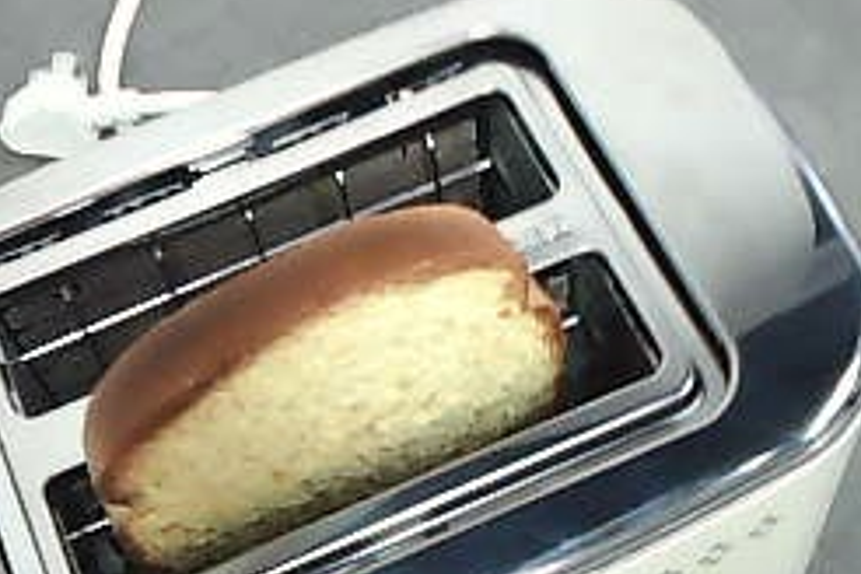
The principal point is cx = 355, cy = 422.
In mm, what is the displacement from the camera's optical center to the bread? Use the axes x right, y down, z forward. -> (7, -15, 327)
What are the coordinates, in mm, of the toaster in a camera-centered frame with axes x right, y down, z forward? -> (51, 31, 336)
